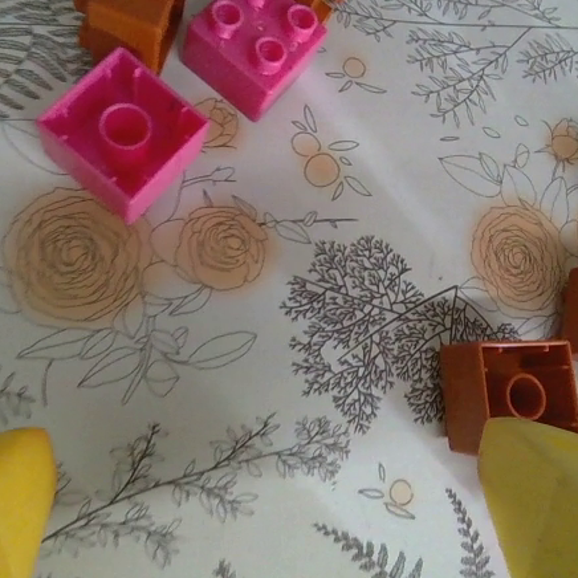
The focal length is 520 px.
the magenta pink lego seen at [253, 40] vert. offset from the tool axis, wrist cam = up: 6 centimeters
fingers to the magenta pink lego seen at [253, 40] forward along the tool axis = 10 centimeters
